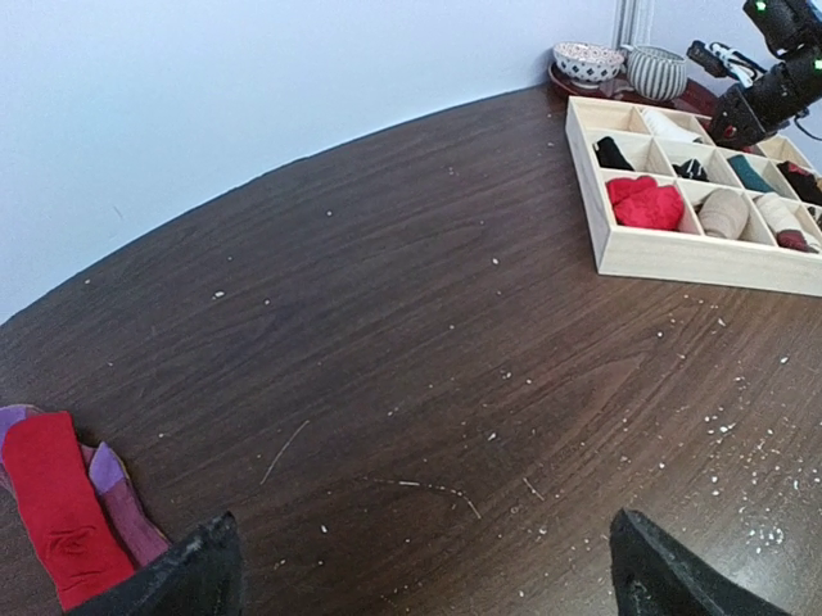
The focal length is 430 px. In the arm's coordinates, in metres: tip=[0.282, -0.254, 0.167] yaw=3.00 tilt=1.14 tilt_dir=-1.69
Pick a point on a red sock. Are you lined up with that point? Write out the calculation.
Red sock: pixel (78, 551)
Going straight down, the gripper lands at: (443, 590)
Offset right in the picture ≈ -0.252 m
Offset up in the picture ≈ -0.014 m, after correcting for the viewing angle (in raw pixels, the point is above the landing spot)
Picture right, in the arm's axes = (cos(yaw), sin(yaw)) = (cos(3.00), sin(3.00)) = (-0.990, 0.141)
Picture up, in the arm's axes = (-sin(yaw), cos(yaw)) = (-0.141, -0.990)
Move = offset right × picture right + offset up × picture up = -0.252 × (-0.990, 0.141) + (-0.014) × (-0.141, -0.990) = (0.251, -0.022) m
Target = tip + move = (0.282, -0.254) + (0.251, -0.022) = (0.533, -0.276) m
Length of the move = √(0.251² + (-0.022)²) = 0.252 m
Lined up (within 0.02 m)? 0.252 ≥ 0.02, so no
